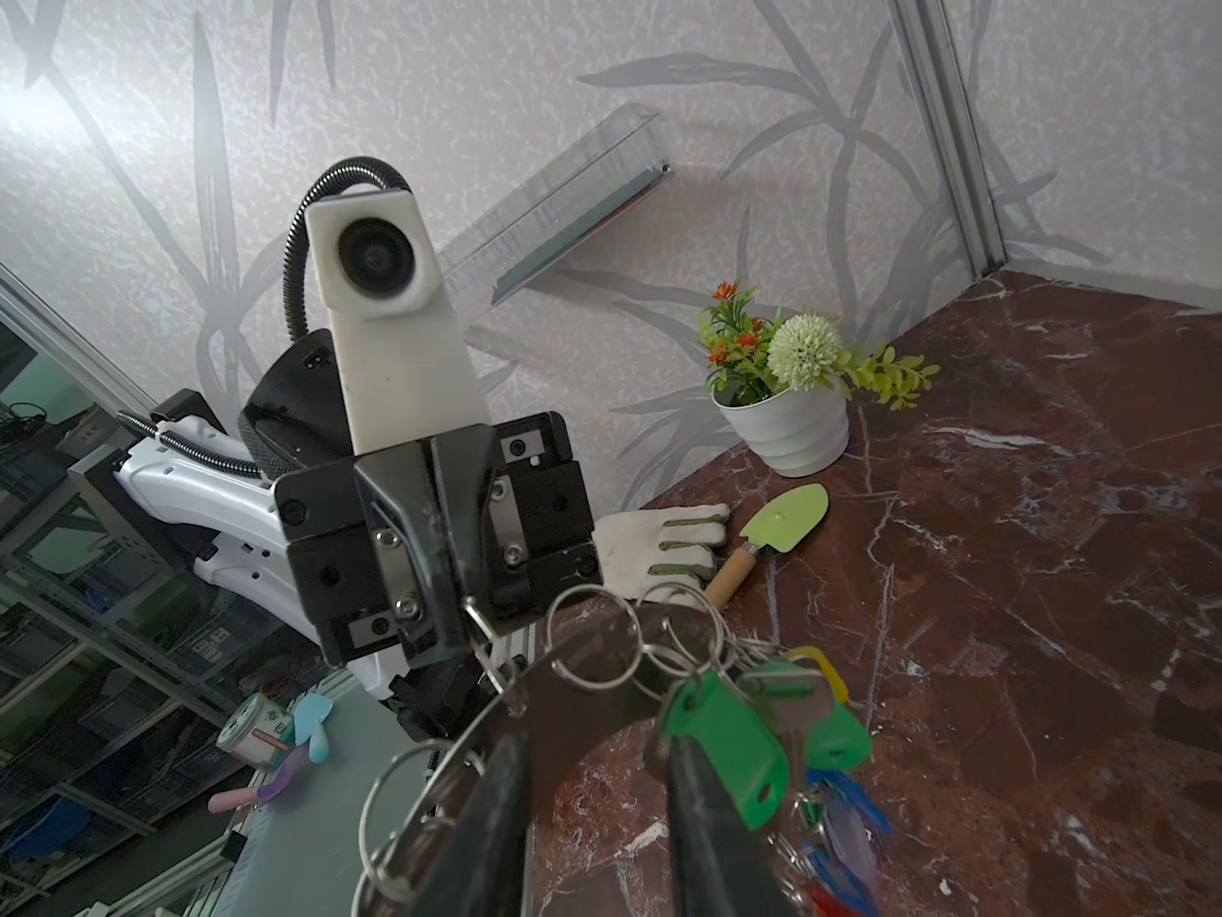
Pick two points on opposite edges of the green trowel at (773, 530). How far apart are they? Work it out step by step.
Physical span ≈ 16.6 cm
Edge pixels: (706, 590), (823, 487)
Span in the image = √((823 - 706)² + (590 - 487)²) = 156 px
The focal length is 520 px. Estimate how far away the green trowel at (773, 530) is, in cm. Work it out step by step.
Depth = focal length · physical span / span in the image = 520 · 16.6 / 156 = 55.3 cm
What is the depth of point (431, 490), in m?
0.14
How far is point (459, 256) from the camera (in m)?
0.59
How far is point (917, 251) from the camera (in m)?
0.69
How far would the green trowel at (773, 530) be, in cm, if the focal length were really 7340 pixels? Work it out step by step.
Depth = focal length · physical span / span in the image = 7340 · 16.6 / 156 = 781.1 cm
